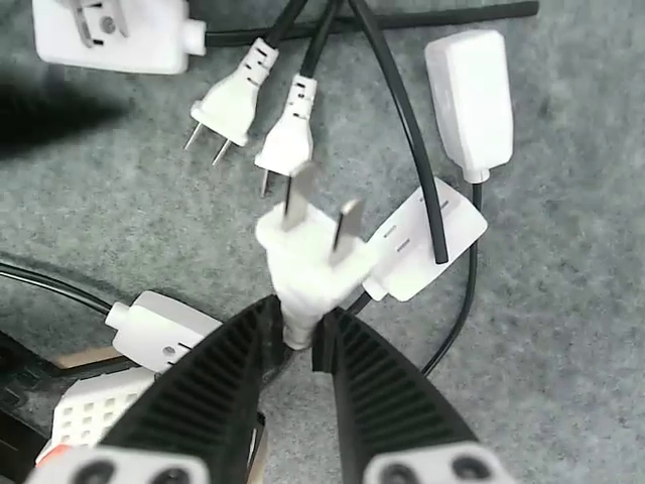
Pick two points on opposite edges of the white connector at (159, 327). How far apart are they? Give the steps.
Physical size ≈ 3.4 cm
Edge pixels: (141, 365), (174, 300)
Apparent size = sqrt((174 - 141)^2 + (365 - 300)^2) = 73 px
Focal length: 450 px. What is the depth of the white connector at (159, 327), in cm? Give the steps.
Distance = focal length * physical size / apparent size = 450 * 3.4 / 73 = 21.0 cm
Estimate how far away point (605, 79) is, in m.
0.19
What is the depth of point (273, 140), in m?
0.18
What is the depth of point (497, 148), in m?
0.17
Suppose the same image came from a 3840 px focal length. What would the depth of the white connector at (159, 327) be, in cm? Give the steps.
Distance = focal length * physical size / apparent size = 3840 * 3.4 / 73 = 178.8 cm
